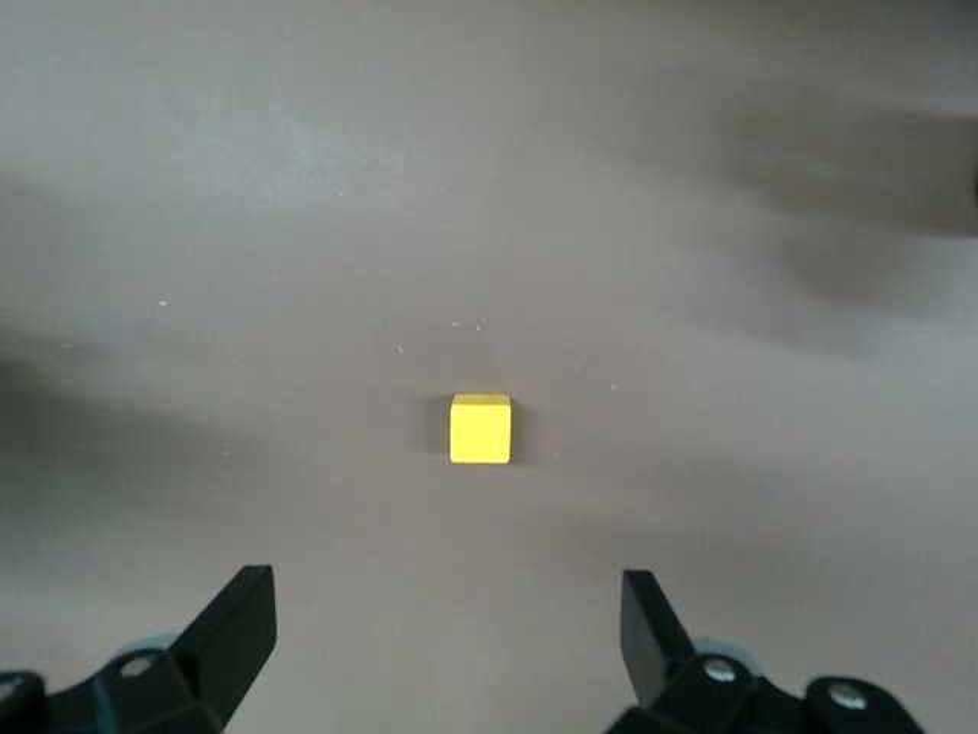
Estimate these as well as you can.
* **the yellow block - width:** 5cm.
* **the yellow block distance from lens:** 48cm.
